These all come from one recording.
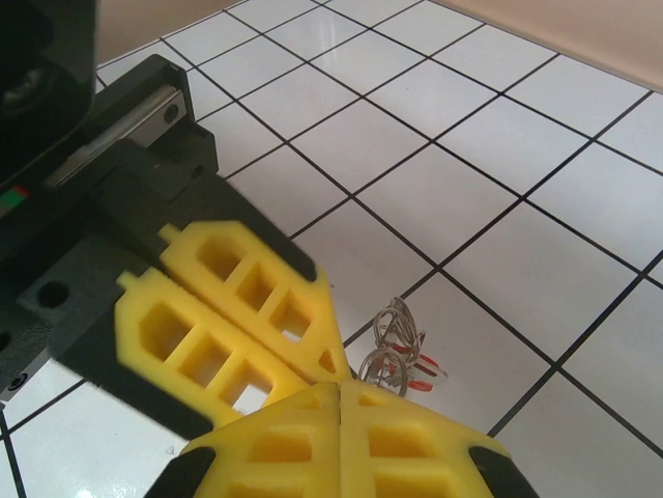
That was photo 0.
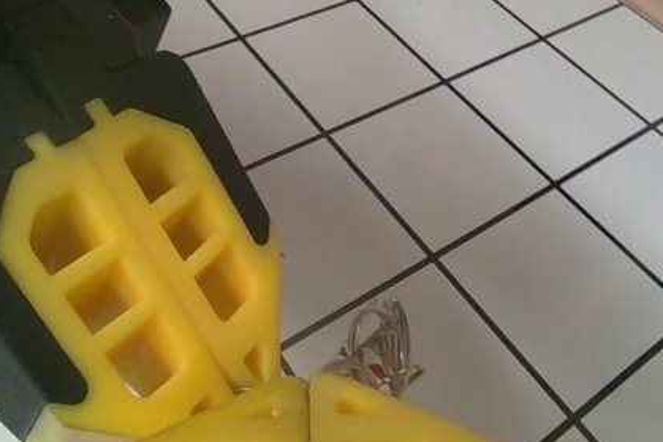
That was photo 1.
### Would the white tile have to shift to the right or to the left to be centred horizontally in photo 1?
left

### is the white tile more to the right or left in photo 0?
right

